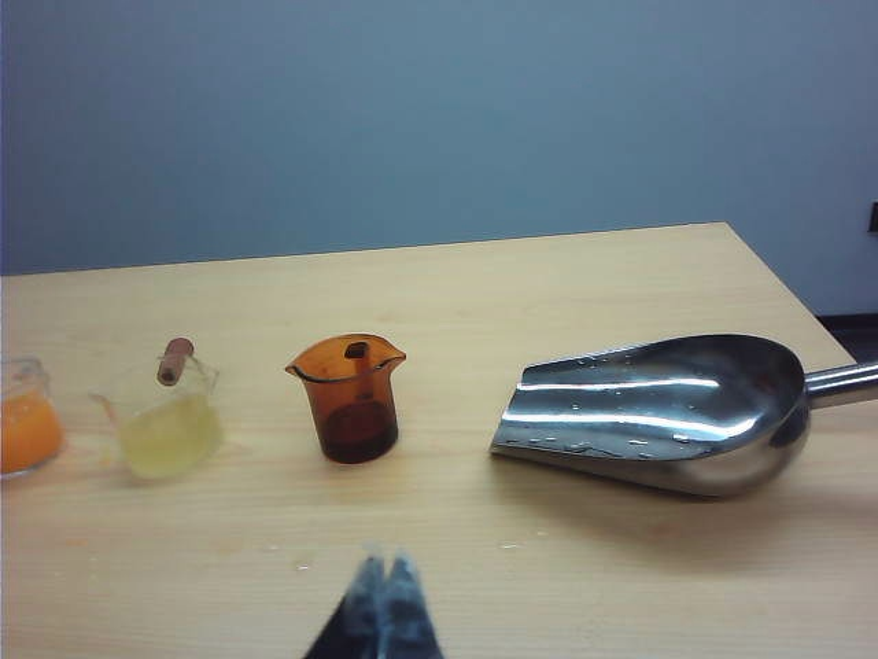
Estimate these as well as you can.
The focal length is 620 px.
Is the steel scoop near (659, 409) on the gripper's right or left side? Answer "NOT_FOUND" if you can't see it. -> right
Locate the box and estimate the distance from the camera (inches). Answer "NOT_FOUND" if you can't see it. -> NOT_FOUND
